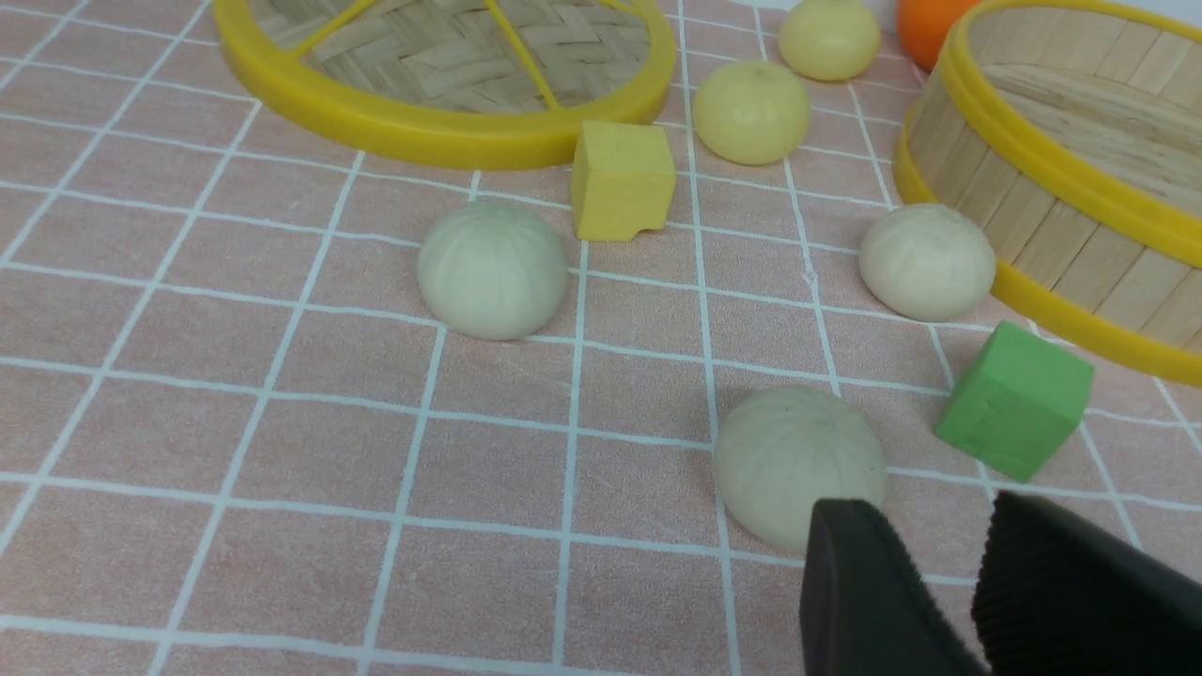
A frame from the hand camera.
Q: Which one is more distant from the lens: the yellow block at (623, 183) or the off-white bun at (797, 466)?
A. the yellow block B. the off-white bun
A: A
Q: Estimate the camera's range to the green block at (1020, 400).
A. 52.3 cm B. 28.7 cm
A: B
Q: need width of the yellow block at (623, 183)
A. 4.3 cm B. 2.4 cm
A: A
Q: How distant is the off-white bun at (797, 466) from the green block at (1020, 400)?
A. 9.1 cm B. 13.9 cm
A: A
